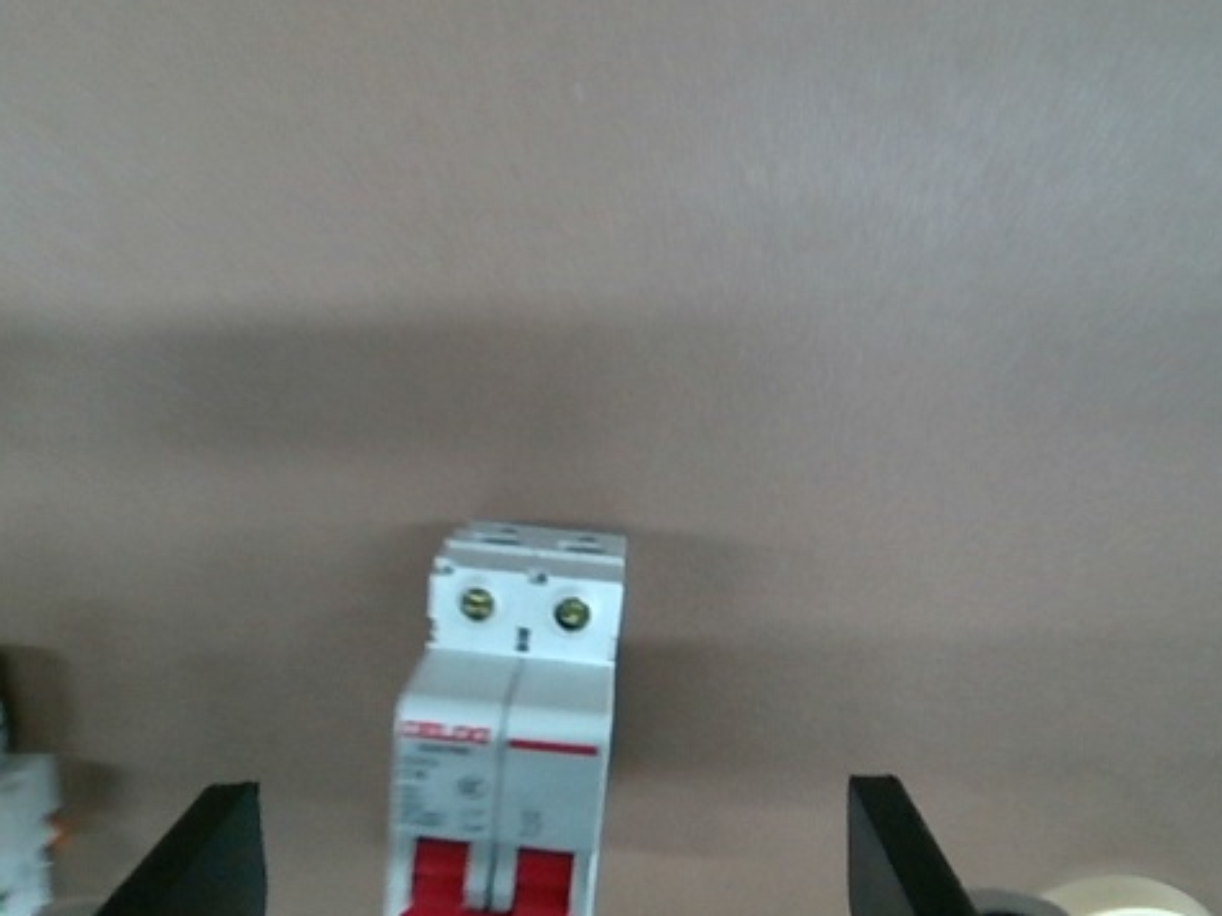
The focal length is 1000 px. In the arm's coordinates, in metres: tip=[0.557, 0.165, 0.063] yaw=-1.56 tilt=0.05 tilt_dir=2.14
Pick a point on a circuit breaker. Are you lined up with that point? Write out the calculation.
Circuit breaker: at (508, 742)
Spot straight below the gripper: (558, 783)
Error right in the picture ~ -0.009 m
Error up in the picture ~ 0.007 m
Picture right, in the arm's axes = (cos(yaw), sin(yaw)) = (cos(-1.56), sin(-1.56)) = (0.011, -1.000)
Picture up, in the arm's axes = (-sin(yaw), cos(yaw)) = (1.000, 0.011)
Move = error right * picture right + error up * picture up = -0.009 * (0.011, -1.000) + 0.007 * (1.000, 0.011) = (0.007, 0.009) m
New position = tip + move = (0.557, 0.165) + (0.007, 0.009) = (0.564, 0.174) m
Distance to move = sqrt(0.007**2 + 0.009**2) = 0.011 m
Lined up (within 0.02 m)? 0.011 < 0.02, so yes
